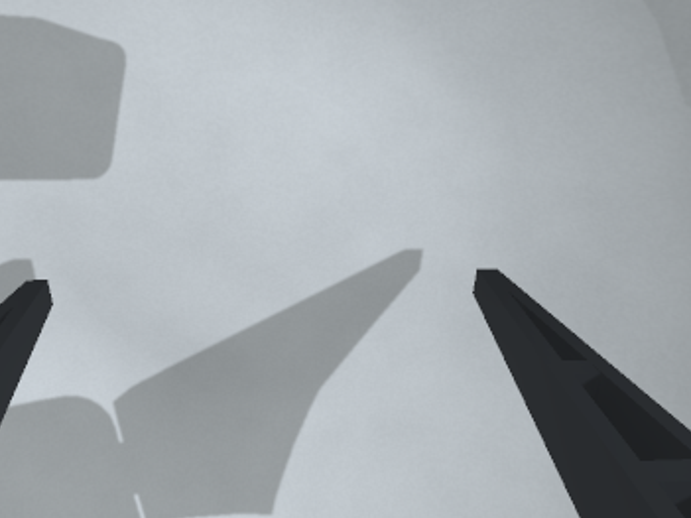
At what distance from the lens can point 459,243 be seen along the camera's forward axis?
12.8 centimetres

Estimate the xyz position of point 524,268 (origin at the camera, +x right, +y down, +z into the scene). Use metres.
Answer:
(0.037, 0.001, 0.126)

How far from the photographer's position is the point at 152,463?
14.6cm

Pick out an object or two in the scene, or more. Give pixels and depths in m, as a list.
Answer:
- bowl (209, 134): 0.106 m

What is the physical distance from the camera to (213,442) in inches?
5.88

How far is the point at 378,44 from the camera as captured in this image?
99 millimetres

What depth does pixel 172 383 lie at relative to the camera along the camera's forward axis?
0.142 meters

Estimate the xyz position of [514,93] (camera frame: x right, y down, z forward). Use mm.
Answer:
(29, -30, 102)

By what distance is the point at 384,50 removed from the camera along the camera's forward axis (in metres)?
0.100

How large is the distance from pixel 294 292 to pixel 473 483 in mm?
61

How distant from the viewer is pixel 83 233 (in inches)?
4.51

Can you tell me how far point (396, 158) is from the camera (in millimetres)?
115
